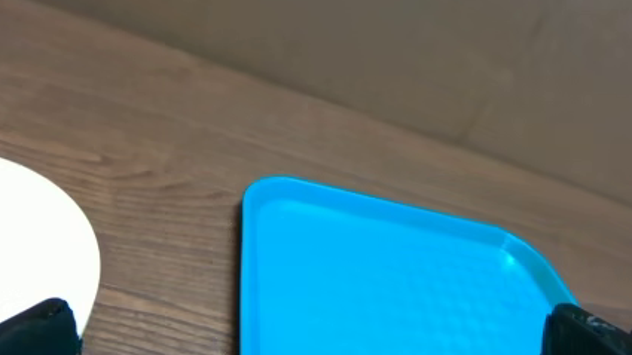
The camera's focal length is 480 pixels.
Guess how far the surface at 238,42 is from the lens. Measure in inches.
About 22.8 inches from the camera.

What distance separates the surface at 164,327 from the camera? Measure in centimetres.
27.3 centimetres.

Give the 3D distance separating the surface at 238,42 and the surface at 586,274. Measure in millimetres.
That's roughly 468 millimetres.

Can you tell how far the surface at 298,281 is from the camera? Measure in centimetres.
34.0 centimetres, roughly.

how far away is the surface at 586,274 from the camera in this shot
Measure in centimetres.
Around 51.4 centimetres.

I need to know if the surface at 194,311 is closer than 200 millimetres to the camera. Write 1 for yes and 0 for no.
0

